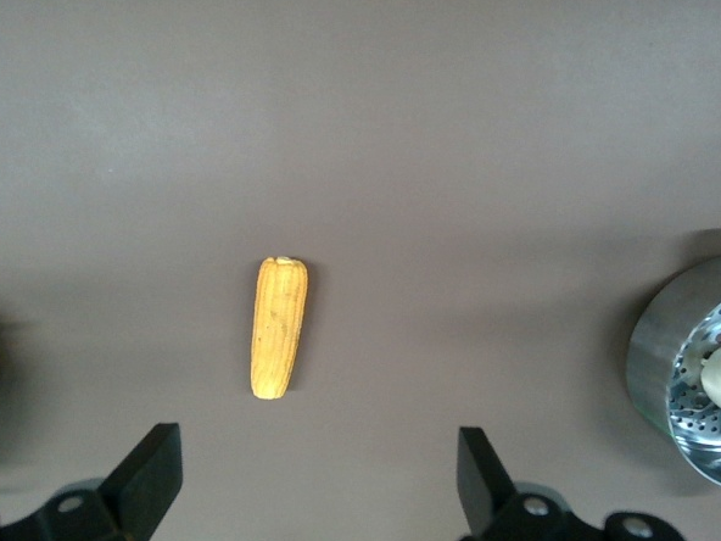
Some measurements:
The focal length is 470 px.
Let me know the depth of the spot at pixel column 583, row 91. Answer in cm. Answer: Roughly 46.8 cm
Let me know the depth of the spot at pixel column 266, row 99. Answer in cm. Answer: Roughly 47.3 cm
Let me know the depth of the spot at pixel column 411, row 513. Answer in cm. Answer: Roughly 57.9 cm
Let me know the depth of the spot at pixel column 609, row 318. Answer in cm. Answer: Roughly 52.1 cm
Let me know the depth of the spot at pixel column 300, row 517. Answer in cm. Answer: Roughly 58.2 cm
